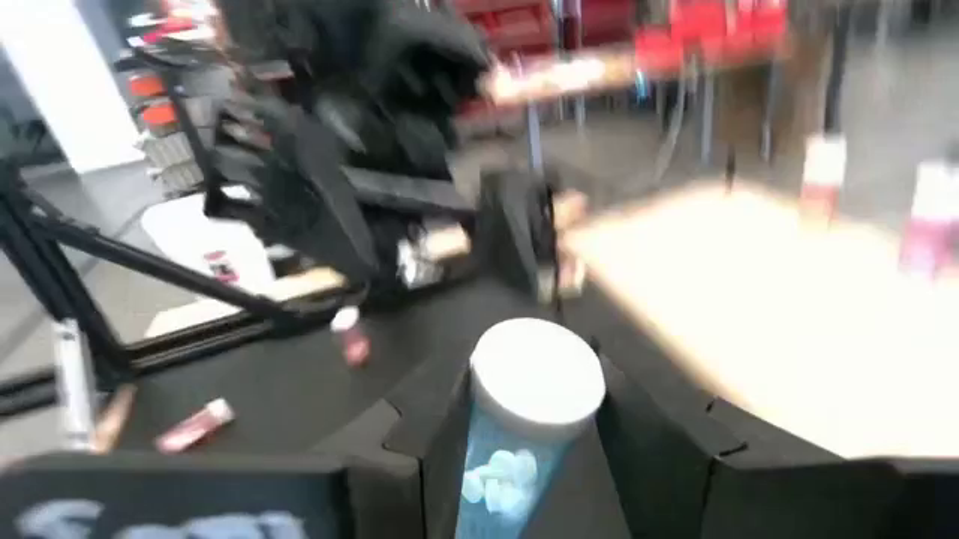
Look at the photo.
Measured across, the white cap @ 537,372 comes to 2.6 centimeters.
As far as I can tell, the white cap @ 537,372 is 9.5 centimeters from the camera.
